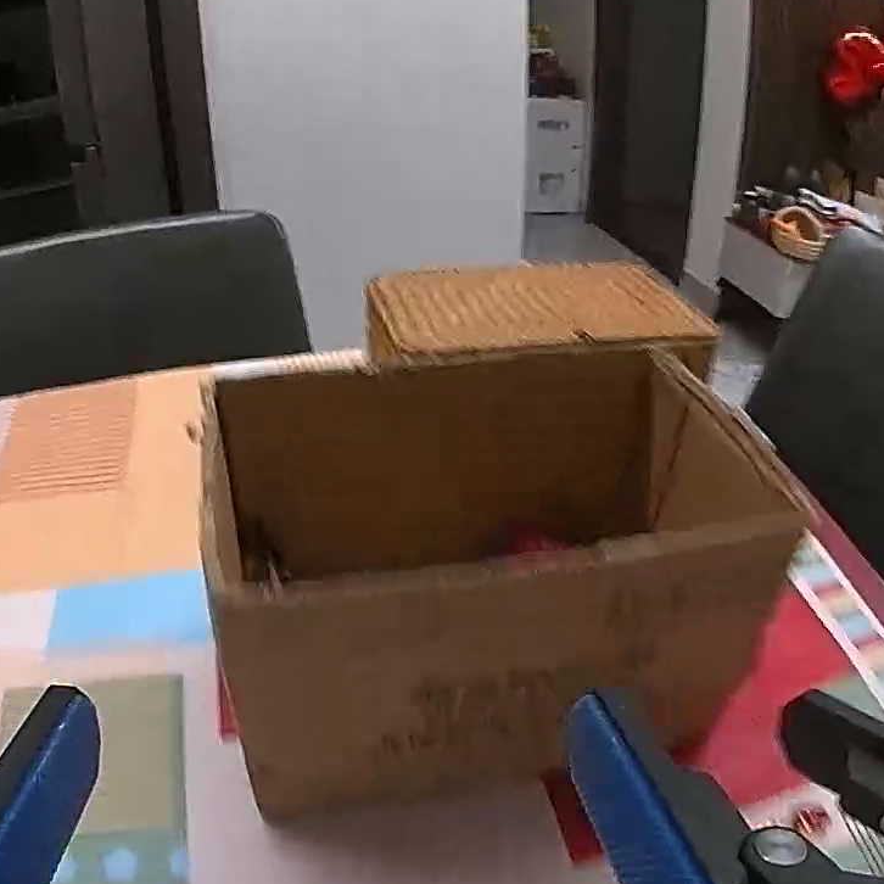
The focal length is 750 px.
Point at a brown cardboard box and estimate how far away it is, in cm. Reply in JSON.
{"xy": [413, 660], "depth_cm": 26.0}
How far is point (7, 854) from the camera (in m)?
0.079
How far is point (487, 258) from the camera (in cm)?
147.5
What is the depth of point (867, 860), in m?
0.271
